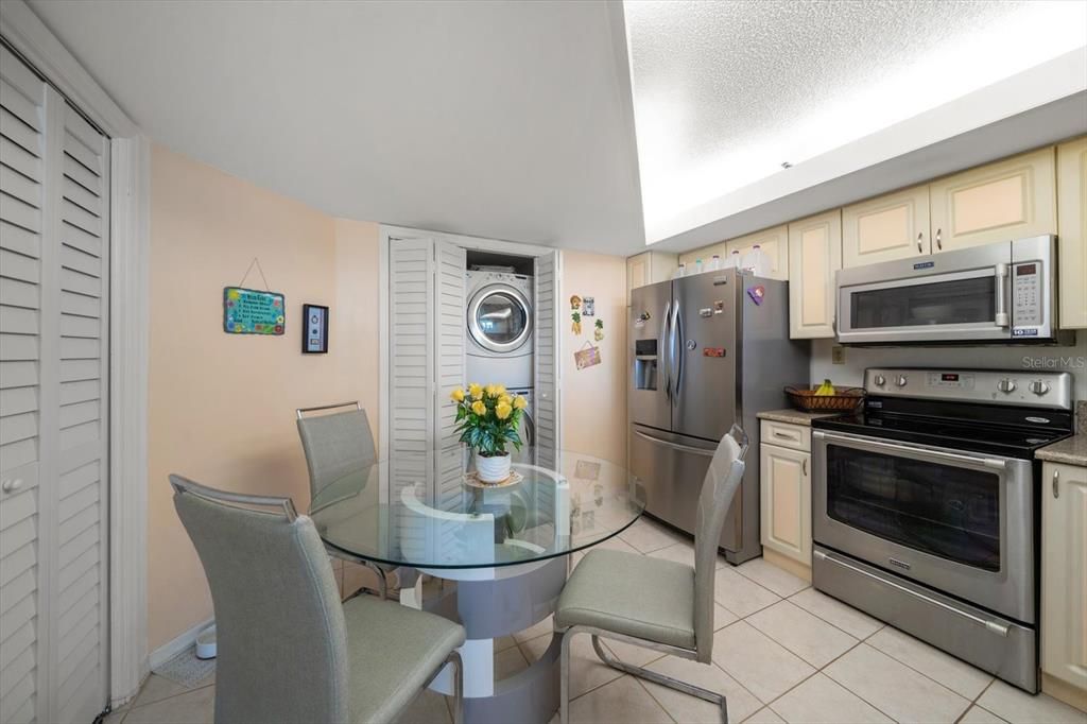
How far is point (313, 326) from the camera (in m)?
2.209
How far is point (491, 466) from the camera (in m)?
1.580
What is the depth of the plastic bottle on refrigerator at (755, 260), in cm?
252.9
